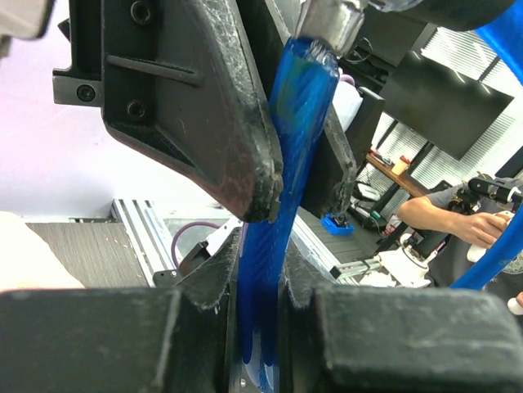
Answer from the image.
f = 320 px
the metal end fitting at column 333, row 22 fingertip range ... 0.10m
